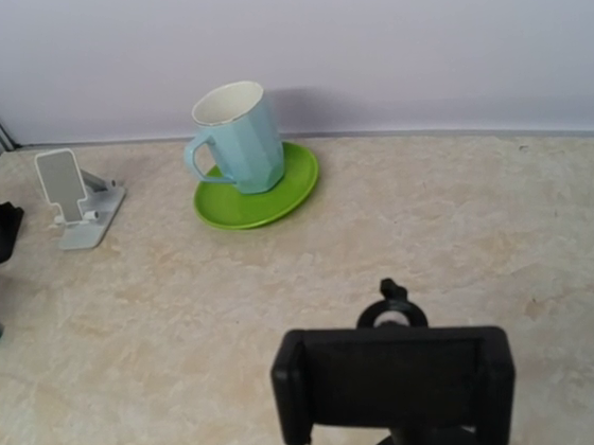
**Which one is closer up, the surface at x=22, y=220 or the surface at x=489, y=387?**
surface at x=489, y=387

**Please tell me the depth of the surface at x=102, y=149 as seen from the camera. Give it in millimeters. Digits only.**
833

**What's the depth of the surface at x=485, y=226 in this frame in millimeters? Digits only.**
500

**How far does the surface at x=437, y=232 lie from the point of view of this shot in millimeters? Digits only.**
511

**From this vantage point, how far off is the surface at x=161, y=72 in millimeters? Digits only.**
737

